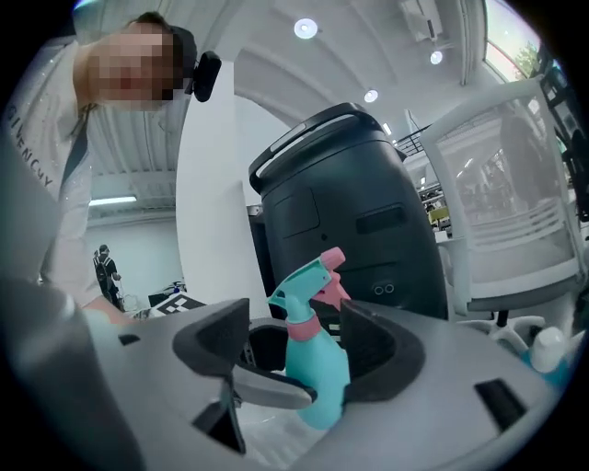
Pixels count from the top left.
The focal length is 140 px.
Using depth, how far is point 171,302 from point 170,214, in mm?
4232 millimetres.
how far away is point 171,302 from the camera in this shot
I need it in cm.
12.8 centimetres.
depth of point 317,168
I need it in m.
0.373 metres.
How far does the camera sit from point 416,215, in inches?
10.3 inches.
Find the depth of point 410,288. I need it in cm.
25.5 centimetres.
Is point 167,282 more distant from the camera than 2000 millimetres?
Yes.
